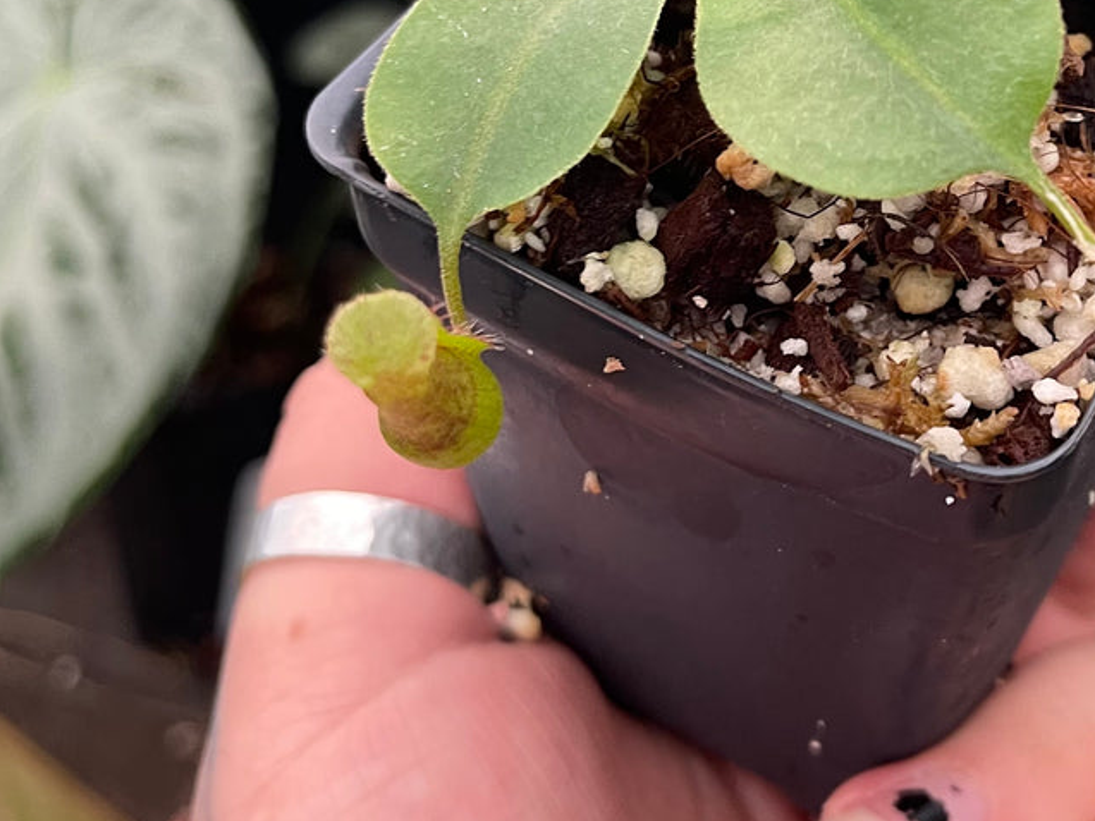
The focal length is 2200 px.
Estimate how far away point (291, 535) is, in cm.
23.2
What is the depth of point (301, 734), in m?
0.21
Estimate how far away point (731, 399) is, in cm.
15.5
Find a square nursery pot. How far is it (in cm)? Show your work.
Position in the image: (741, 514)
Opposite edges: (308, 136), (1003, 665)
Size in pixels = √((1003 - 308)² + (665 - 136)²) = 873 px
Real size ≈ 7.0 cm
Depth = focal length × real size / size in pixels = 2200 × 7.0 / 873 = 17.6 cm
